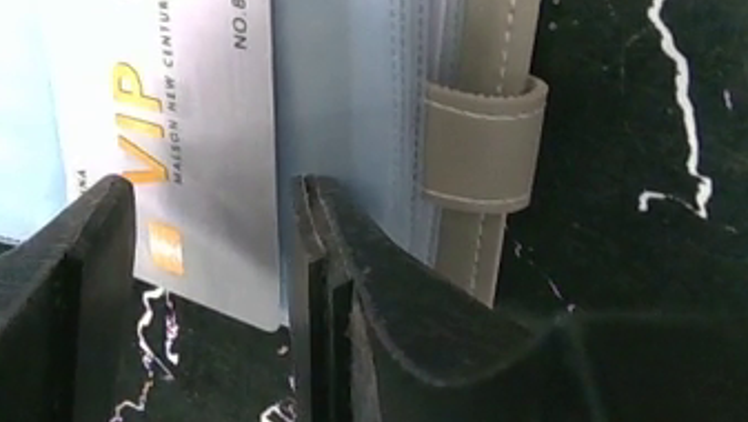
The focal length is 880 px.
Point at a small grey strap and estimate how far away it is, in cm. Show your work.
Location: (480, 138)
Endpoints: (425, 145), (538, 145)
Size in pixels = 538 - 425 = 113 px
Physical size ≈ 1.8 cm
Depth = focal length × physical size / size in pixels = 880 × 1.8 / 113 = 14.0 cm
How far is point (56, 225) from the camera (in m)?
0.114
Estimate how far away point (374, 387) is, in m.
0.068
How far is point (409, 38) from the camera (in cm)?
13.7
